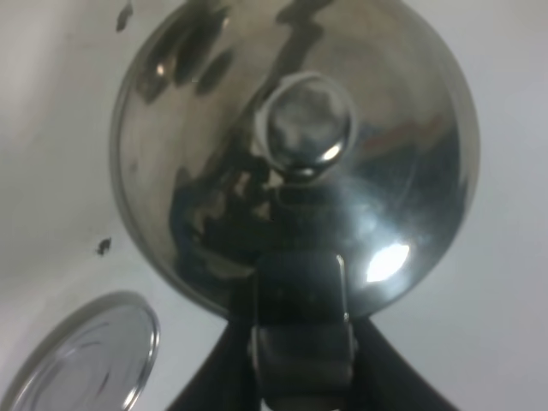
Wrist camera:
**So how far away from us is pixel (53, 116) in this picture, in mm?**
172mm

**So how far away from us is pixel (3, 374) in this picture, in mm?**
200mm

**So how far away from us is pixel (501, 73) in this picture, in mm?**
348mm

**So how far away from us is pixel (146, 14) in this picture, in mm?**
192mm

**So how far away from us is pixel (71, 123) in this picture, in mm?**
180mm

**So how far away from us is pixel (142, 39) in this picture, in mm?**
195mm

